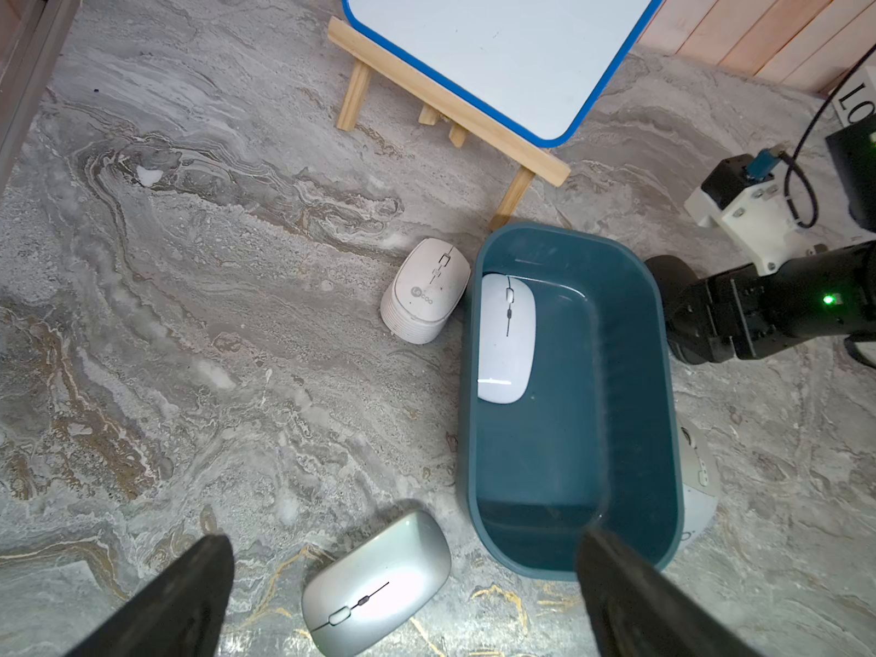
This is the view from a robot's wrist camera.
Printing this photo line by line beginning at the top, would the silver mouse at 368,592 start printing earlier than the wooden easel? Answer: no
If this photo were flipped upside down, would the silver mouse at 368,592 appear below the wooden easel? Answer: no
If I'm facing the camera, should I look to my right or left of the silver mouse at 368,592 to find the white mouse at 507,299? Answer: left
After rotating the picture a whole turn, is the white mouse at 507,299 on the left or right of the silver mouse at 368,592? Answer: right
